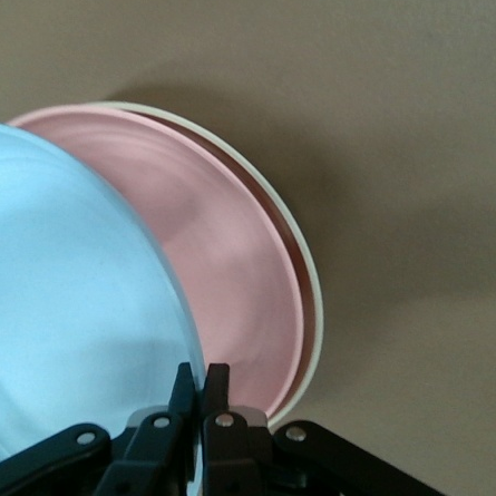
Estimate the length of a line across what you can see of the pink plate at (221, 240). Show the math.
Physical size ≈ 16.0 cm
Edge pixels: (90, 106), (298, 368)
Size in pixels = √((298 − 90)² + (368 − 106)²) = 335 px
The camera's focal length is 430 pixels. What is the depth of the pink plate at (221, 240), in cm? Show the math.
Distance from the camera = focal length × physical size / size in pixels = 430 × 16.0 / 335 = 20.5 cm
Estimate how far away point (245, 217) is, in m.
0.20
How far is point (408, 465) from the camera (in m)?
0.23
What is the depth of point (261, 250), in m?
0.20
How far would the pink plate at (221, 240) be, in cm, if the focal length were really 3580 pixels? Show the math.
Distance from the camera = focal length × physical size / size in pixels = 3580 × 16.0 / 335 = 171.0 cm
